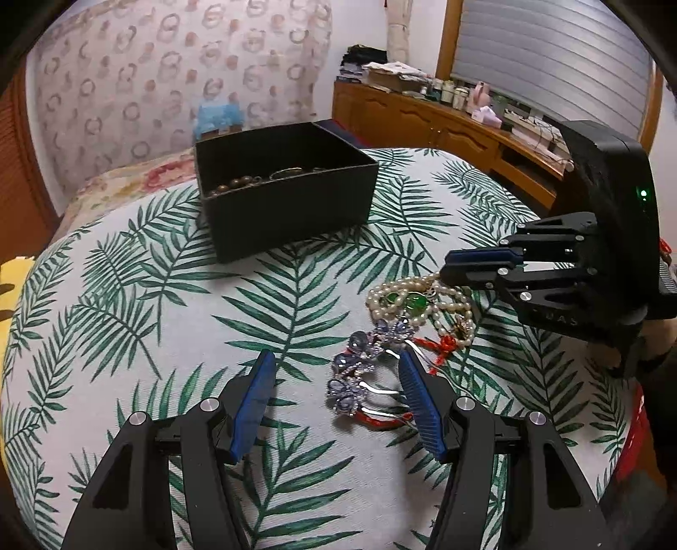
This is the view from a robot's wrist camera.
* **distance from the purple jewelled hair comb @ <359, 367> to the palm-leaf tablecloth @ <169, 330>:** 11.8 cm
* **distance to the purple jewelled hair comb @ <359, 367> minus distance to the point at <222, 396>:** 4.1 cm
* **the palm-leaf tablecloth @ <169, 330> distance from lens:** 13.7 cm
